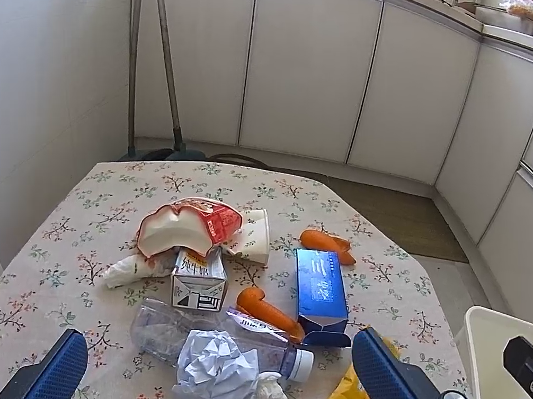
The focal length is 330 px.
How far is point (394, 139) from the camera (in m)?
1.025
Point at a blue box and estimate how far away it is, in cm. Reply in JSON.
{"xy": [322, 308], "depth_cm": 33.3}
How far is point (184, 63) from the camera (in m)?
0.957
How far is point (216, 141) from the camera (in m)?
1.136
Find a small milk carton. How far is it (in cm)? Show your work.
Position in the image: (199, 280)
Edge pixels: (172, 278), (225, 279)
Apparent span = sqrt((225 - 172)**2 + (279 - 278)**2) = 53 px
Real span ~ 5.0 cm
Depth = focal length * real span / apparent span = 330 * 5.0 / 53 = 31.1 cm
